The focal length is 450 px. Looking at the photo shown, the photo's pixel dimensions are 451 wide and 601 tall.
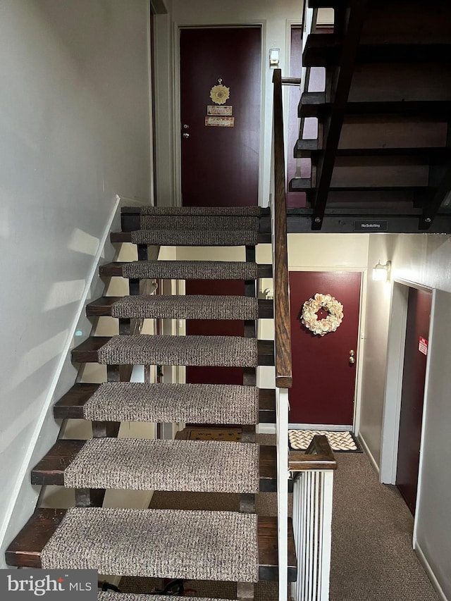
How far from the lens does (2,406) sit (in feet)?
4.46

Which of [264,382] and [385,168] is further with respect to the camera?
[264,382]

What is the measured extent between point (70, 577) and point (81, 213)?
1411mm

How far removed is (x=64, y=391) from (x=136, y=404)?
0.35 metres

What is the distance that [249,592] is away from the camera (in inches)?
53.7

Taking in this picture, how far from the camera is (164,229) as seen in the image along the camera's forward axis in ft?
8.67

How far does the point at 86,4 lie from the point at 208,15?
7.59ft

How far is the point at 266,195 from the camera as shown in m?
4.23

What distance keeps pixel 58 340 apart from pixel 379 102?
5.54 feet

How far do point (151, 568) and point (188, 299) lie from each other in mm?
1235

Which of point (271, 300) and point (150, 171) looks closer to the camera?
point (271, 300)

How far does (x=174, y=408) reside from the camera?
65.7 inches

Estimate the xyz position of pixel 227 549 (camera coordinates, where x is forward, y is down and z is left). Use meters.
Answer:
(1.35, 0.75, -0.01)

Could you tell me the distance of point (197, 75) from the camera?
4078 mm

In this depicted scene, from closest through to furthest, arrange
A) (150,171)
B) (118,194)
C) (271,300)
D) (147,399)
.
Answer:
(147,399)
(271,300)
(118,194)
(150,171)

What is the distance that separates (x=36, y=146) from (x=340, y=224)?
5.64ft

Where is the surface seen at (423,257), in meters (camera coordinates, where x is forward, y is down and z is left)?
(3.14, -0.30, -1.39)

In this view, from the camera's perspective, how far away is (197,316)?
81.0 inches

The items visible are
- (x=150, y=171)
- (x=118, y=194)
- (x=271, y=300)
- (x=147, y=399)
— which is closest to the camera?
(x=147, y=399)

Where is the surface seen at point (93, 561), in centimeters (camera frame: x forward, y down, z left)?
(132, 77, 39)

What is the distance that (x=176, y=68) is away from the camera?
4039 millimetres

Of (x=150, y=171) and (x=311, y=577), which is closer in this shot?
(x=311, y=577)

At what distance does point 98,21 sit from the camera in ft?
7.24
